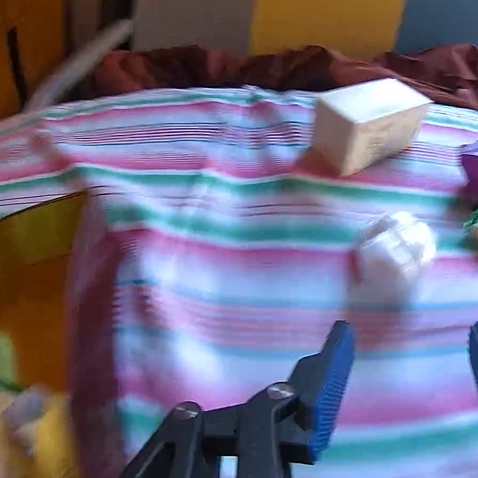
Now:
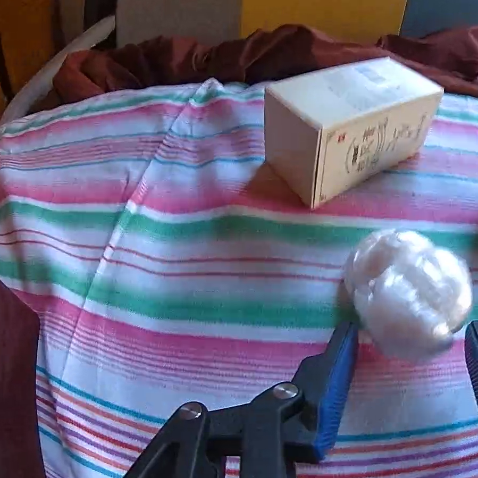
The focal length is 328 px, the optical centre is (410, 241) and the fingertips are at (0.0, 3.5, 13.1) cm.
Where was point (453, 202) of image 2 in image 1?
[437, 178]
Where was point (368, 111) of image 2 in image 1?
[383, 115]
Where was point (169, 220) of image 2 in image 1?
[237, 182]
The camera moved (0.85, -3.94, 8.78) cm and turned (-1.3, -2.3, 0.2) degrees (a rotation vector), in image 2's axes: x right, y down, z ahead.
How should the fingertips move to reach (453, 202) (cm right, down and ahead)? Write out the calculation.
In image 1: (437, 178)
Lens distortion: small
With the camera's turn undone = (437, 178) rotated by (1.3, 2.3, -0.2) degrees = (450, 170)
Shift in y = 170 − 202 = -32 px
Pixels from centre = 170 − 241 = -71 px
Depth = (focal length × move down − pixels from centre × move ahead) ÷ shift = (328 × (-3.94) − (-71) × 8.78) ÷ (-32) = (-1292.32 − (-623.38)) ÷ (-32) = -668.94 ÷ (-32) = 20.9 cm
Right of the camera = (x − centre x) × depth ÷ focal length = (453 − 410) × 20.9 ÷ 328 = 2.7 cm
Down from the camera = (y − centre y) × depth ÷ focal length = (202 − 241) × 20.9 ÷ 328 = -2.5 cm
Offset = (right, down, depth) − fingertips = (2.7, -2.5, 20.9) − (0.0, 3.5, 13.1) = (2.7, -6.0, 7.8) cm
Between the fingers? no
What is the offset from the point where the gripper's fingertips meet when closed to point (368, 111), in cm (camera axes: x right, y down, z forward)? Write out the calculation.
In image 1: (383, 115)
Lens distortion: small
With the camera's turn undone = (383, 115) rotated by (1.3, 2.3, -0.2) degrees = (396, 107)
Shift in x = 396 − 368 = 28 px
Pixels from centre = 396 − 410 = -14 px
Depth = (focal length × move right − pixels from centre × move ahead) ÷ shift = (328 × 0.85 − (-14) × 8.78) ÷ 28 = (278.8 − (-122.92)) ÷ 28 = 401.72 ÷ 28 = 14.3 cm
Right of the camera ≈ -2.0 cm
Down from the camera ≈ -6.1 cm
Offset = (right, down, depth) − fingertips = (-2.0, -6.1, 14.3) − (0.0, 3.5, 13.1) = (-2.0, -9.6, 1.2) cm
Between the fingers? no
